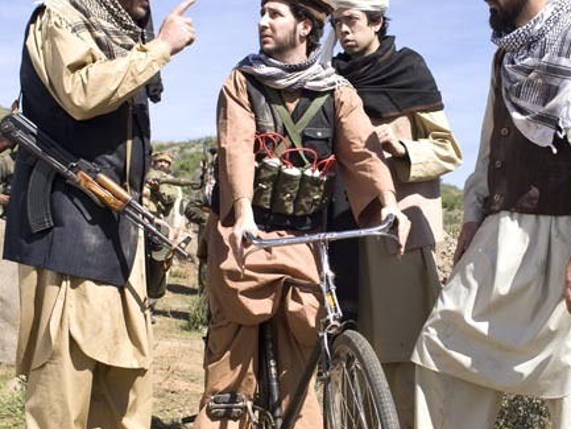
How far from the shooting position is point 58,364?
376 centimetres

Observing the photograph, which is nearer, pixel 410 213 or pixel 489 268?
pixel 489 268

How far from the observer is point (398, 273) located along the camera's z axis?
14.6 feet

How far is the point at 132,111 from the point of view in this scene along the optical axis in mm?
3987

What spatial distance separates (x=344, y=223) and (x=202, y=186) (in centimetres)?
847

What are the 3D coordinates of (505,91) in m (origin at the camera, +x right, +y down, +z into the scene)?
(0.87, -0.49, 3.85)

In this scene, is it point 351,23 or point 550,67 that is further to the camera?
point 351,23

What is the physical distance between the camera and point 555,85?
3.61 metres

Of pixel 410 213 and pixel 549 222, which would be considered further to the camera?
pixel 410 213

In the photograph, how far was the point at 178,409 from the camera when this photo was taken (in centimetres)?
632

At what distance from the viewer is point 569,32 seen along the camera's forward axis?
11.9 ft

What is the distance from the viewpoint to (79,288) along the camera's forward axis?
3.79m

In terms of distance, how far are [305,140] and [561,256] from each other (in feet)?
3.95

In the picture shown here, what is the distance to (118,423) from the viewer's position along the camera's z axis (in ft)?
13.2

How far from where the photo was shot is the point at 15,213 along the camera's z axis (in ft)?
12.7

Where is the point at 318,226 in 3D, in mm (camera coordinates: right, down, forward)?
(145, 52, 4312)

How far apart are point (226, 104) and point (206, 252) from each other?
92 cm

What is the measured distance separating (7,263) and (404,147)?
178 inches

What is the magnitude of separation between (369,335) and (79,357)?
4.31 ft

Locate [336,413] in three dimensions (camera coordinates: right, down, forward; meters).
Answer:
(0.19, 0.74, 3.68)

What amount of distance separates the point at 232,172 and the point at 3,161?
8.00 meters
